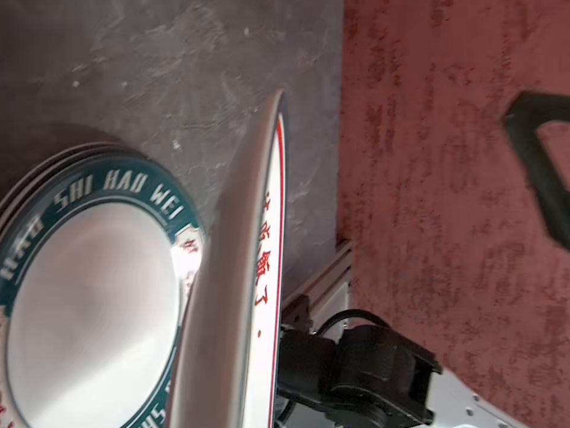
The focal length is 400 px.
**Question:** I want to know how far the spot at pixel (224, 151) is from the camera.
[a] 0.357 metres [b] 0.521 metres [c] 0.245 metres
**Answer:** [a] 0.357 metres

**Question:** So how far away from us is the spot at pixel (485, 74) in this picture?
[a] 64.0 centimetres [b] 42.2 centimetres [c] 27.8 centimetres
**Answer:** [a] 64.0 centimetres

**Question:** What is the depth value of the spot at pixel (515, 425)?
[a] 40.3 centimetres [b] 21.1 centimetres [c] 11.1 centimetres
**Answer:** [a] 40.3 centimetres

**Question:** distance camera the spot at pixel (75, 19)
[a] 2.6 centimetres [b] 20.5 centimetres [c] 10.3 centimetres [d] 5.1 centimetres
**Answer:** [b] 20.5 centimetres

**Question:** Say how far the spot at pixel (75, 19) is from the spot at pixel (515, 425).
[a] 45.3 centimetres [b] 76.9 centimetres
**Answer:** [a] 45.3 centimetres

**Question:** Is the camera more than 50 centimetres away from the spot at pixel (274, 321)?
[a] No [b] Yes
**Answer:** [a] No

